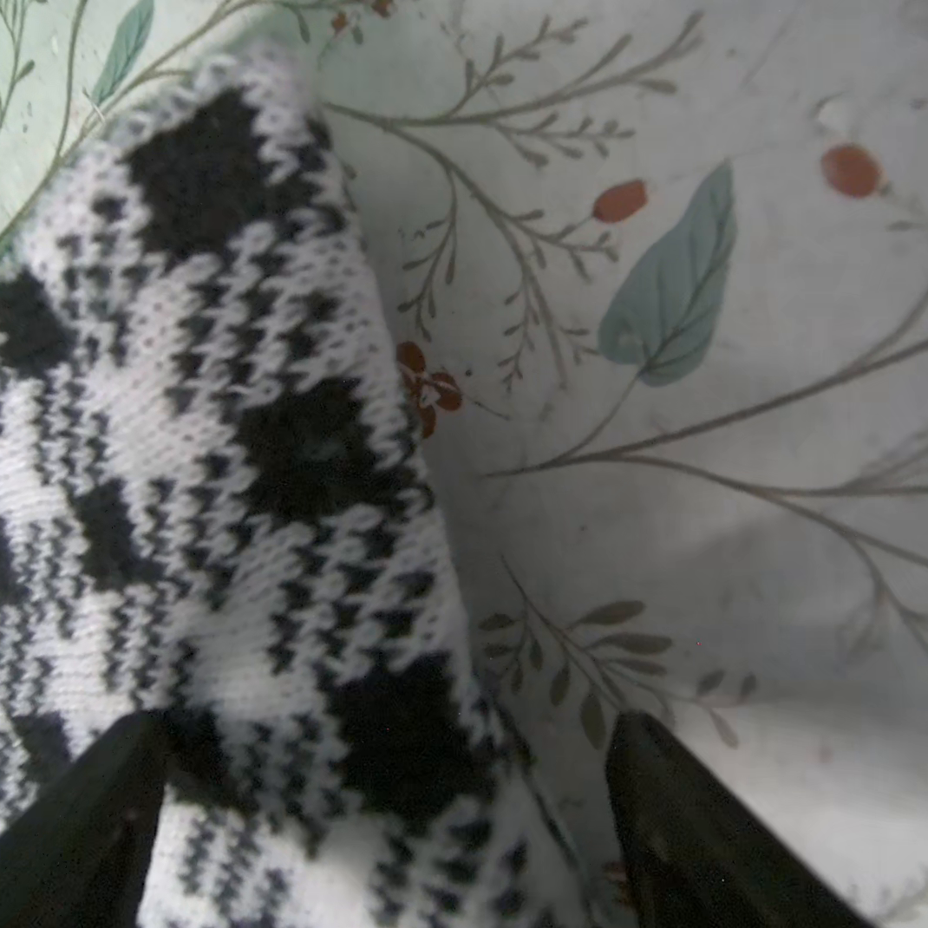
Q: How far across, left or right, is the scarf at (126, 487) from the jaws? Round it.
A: 2 inches to the left
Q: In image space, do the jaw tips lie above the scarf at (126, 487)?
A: no
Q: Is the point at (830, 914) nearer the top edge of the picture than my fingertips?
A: no
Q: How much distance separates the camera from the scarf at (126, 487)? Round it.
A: 4 inches
